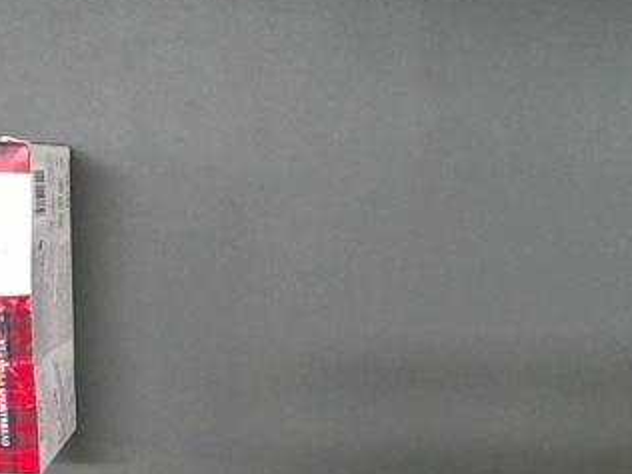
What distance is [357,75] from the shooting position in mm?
541

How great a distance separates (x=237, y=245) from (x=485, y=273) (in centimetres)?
17.6

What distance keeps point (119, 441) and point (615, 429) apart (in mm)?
368

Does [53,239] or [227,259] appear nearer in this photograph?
[53,239]

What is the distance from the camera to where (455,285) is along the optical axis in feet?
1.84

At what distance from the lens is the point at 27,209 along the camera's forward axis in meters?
0.44

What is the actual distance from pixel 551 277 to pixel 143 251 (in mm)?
289

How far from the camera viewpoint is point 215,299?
548 mm

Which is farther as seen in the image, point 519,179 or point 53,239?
point 519,179

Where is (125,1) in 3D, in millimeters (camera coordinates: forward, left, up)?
(524, 127, 154)

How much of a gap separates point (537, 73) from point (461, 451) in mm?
272

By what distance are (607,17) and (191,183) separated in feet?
0.98

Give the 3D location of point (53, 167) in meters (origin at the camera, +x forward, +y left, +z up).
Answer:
(0.482, 0.165, 0.044)

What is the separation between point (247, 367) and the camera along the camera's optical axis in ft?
1.82

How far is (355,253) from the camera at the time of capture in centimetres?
55.3

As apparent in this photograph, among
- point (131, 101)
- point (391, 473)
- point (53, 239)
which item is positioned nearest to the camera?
point (53, 239)

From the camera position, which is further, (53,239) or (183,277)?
(183,277)

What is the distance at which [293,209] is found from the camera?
546mm

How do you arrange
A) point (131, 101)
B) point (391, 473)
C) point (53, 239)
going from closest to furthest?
1. point (53, 239)
2. point (131, 101)
3. point (391, 473)

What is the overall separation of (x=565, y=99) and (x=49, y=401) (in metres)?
0.40

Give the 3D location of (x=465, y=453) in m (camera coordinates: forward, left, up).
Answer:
(0.574, -0.111, -0.162)

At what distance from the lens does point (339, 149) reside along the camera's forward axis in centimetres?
54.4

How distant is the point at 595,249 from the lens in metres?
0.56
